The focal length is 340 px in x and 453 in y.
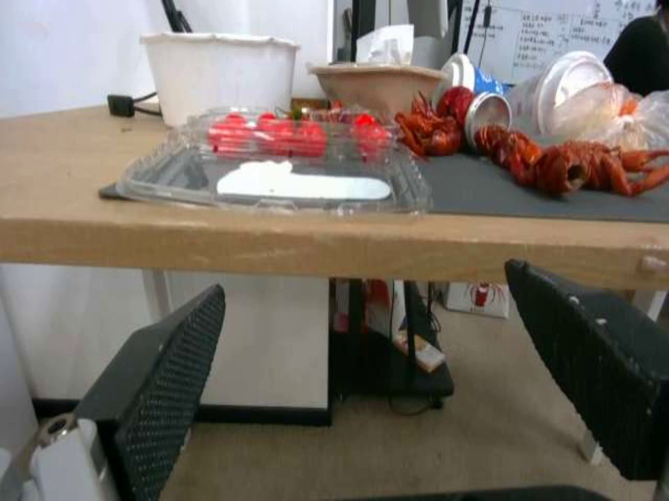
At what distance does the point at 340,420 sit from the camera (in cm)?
108.2

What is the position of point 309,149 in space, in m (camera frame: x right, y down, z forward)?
(-0.024, -0.069, 0.296)

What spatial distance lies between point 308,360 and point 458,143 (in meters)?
0.73

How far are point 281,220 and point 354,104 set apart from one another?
0.28 metres

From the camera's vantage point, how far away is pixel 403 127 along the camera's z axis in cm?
36.7

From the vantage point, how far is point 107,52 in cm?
75.9

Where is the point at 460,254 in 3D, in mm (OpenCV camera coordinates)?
(69, 0, 192)

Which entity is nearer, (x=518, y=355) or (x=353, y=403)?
(x=353, y=403)

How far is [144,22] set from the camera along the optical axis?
2.435 feet

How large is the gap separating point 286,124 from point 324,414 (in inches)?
34.17

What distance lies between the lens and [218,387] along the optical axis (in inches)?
40.30

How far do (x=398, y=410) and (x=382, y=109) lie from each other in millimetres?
877

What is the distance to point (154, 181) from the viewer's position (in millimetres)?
230

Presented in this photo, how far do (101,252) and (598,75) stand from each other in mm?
479

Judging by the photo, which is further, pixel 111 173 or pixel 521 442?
pixel 521 442

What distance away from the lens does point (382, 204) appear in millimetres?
210

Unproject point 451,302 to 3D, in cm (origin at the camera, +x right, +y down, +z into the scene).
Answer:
(53.9, 16.9, 162.1)

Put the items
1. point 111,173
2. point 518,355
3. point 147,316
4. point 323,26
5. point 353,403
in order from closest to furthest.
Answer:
point 111,173 → point 323,26 → point 147,316 → point 353,403 → point 518,355

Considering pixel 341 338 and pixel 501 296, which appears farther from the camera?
pixel 501 296

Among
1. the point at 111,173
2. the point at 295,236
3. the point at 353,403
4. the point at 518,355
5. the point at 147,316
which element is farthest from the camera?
the point at 518,355

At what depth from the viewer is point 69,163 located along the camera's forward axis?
30.3 cm

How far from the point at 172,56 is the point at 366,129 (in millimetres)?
262

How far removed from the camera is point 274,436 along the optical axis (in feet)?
3.36
